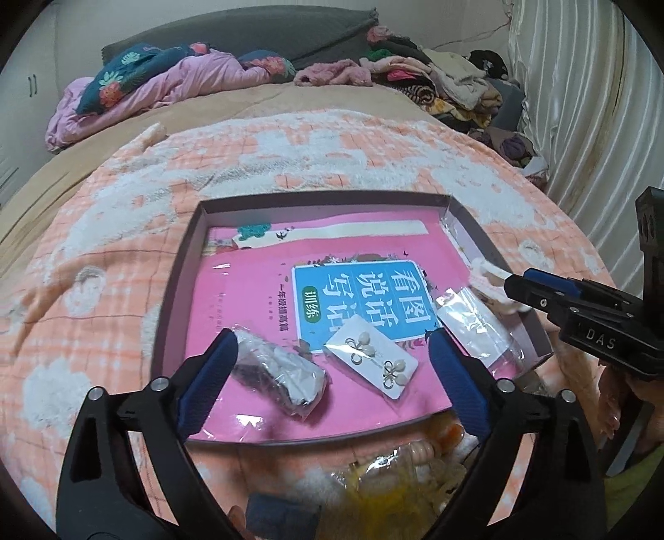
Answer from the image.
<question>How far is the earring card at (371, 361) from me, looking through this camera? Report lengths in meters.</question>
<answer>0.170 meters or so.</answer>
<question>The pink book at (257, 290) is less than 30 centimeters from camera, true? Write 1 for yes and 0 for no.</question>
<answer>1</answer>
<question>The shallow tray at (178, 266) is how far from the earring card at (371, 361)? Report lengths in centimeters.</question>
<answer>About 17.2 centimeters apart.</answer>
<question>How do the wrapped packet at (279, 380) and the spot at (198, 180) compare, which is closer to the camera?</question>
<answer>The wrapped packet at (279, 380), it seems.</answer>
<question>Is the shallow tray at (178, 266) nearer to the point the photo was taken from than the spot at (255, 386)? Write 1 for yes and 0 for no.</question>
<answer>0</answer>
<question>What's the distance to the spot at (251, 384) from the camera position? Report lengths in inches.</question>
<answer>Close to 5.8 inches.</answer>
